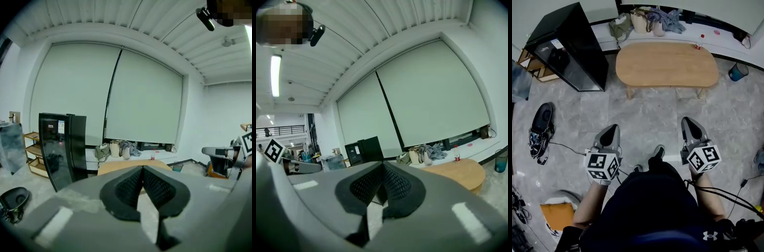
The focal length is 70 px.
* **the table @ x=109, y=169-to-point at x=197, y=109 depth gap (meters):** 0.7
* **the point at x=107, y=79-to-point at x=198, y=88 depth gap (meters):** 0.2
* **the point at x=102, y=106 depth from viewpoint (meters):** 1.3
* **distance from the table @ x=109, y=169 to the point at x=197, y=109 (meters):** 2.6
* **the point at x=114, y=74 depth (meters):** 1.3
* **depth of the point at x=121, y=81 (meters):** 1.3
